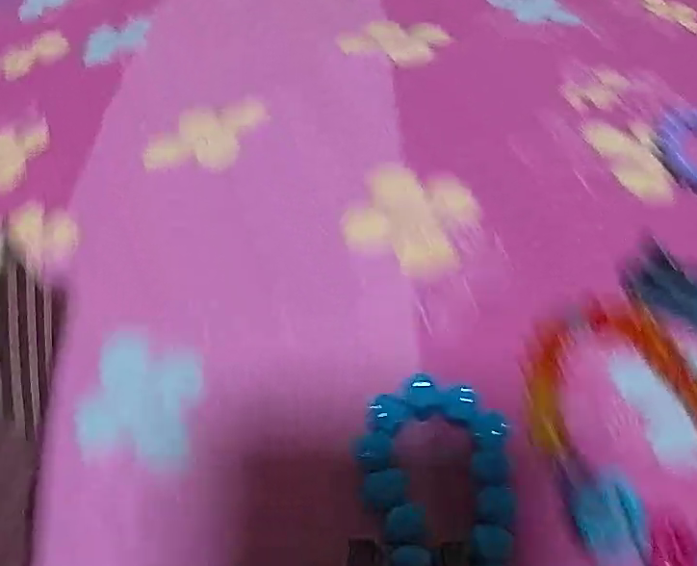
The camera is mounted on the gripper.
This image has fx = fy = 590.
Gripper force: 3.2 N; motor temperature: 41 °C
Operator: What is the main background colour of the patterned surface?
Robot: Pink
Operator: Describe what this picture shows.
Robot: A gripper at the bottom edge is at a loop of shiny beads above a pink surface with a flower-like pattern, with other colourful loops blurred at the right.
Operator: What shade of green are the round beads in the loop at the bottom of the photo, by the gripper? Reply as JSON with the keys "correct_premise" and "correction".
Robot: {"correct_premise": false, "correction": "The beads in that loop are blue, not green."}
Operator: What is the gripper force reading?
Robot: 3.2 N
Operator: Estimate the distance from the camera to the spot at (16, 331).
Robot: Estimated at 5.3 inches.
